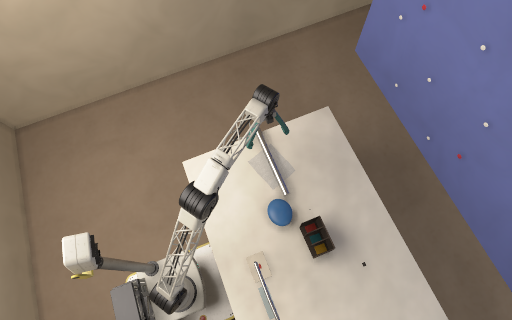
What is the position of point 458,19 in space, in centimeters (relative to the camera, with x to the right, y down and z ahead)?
(86.4, -60.0, 135.6)

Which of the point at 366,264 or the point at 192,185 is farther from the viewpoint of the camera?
the point at 366,264

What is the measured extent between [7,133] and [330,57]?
3.031 metres

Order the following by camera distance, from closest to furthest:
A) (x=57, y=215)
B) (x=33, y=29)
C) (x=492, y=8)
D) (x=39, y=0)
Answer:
(x=492, y=8) < (x=39, y=0) < (x=33, y=29) < (x=57, y=215)

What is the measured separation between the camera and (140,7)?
2.338 meters

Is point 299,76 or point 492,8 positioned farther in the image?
point 299,76

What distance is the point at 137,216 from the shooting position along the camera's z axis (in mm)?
2594

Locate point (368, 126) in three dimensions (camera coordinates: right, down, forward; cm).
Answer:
(98.7, -29.4, 278.8)

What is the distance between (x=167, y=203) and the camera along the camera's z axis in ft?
8.602

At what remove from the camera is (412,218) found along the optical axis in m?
2.488

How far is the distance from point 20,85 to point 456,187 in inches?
125.36

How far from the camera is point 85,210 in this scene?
263.3 cm

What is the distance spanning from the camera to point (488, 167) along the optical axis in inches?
59.08

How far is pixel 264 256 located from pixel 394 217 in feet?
4.236

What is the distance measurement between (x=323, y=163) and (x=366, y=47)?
850 millimetres

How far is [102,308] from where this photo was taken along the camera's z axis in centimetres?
235.7

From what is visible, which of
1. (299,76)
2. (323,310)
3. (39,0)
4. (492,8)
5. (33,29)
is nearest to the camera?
(492,8)

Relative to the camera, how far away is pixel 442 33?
146.4 centimetres

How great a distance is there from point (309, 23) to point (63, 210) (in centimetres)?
284.7

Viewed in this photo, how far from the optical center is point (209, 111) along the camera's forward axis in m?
2.916

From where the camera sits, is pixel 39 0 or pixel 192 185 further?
pixel 39 0

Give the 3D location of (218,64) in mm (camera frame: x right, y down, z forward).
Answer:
(-366, -932, 3100)

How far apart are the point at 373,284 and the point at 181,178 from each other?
169.1 centimetres
